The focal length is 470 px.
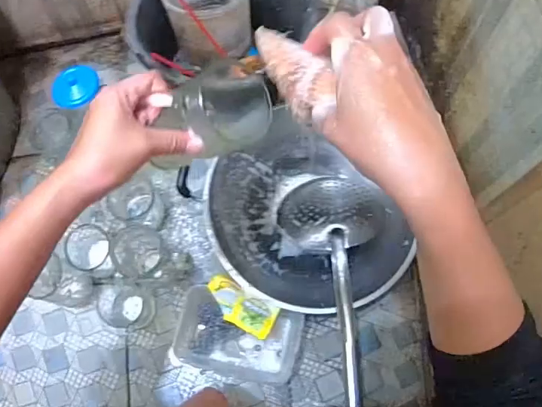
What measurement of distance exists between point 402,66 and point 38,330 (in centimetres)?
69.5

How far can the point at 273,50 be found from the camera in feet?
1.033

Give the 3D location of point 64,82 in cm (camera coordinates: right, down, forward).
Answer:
(-33.2, -20.0, 68.5)

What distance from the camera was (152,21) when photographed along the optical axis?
31.15 inches

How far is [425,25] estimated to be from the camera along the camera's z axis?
761 millimetres

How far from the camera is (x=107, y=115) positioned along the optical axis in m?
0.326

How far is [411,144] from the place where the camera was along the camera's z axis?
0.247 m

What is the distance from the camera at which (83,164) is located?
314 mm

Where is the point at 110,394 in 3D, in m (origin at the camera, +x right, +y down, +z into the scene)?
(-0.245, 0.306, 0.661)

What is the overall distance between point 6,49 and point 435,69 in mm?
837

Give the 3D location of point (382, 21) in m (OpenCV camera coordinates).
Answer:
(0.077, -0.117, 0.282)

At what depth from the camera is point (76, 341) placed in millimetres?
682

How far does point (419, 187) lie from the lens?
0.246m

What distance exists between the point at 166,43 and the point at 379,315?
0.607 meters

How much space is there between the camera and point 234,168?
0.717 metres
